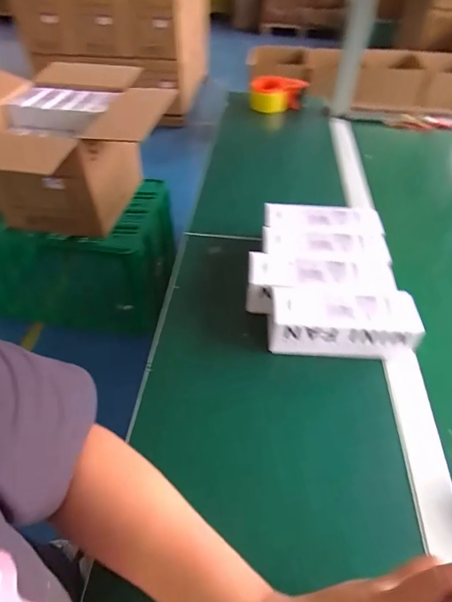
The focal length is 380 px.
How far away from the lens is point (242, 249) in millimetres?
634

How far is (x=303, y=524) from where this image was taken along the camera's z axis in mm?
512

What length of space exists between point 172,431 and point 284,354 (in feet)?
0.597

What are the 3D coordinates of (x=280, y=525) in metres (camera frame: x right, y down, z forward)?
(0.073, 0.300, 0.514)

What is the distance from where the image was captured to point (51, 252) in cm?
138.3

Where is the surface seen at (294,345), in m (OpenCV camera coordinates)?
(0.086, 0.056, 0.482)

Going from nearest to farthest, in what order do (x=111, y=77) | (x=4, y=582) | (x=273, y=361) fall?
(x=4, y=582)
(x=273, y=361)
(x=111, y=77)

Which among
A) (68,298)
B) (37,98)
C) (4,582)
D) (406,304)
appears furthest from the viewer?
(68,298)

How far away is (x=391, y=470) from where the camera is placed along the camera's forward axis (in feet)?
1.663

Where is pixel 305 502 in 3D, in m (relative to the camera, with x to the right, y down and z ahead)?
(0.107, 0.273, 0.521)

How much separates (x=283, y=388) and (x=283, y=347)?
0.245 ft

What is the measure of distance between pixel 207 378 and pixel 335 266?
0.760ft

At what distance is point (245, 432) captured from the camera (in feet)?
1.751

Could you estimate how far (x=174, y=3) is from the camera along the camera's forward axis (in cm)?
188.3

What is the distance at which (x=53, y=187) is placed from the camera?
112.8 cm

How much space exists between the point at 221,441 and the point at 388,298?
0.954 feet

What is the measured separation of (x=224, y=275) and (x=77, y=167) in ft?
2.401

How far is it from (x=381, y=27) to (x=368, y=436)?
2.665m

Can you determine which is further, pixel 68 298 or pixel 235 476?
pixel 68 298

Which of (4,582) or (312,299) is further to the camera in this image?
(312,299)

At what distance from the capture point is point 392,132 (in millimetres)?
968

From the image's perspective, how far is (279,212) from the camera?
60.1 centimetres
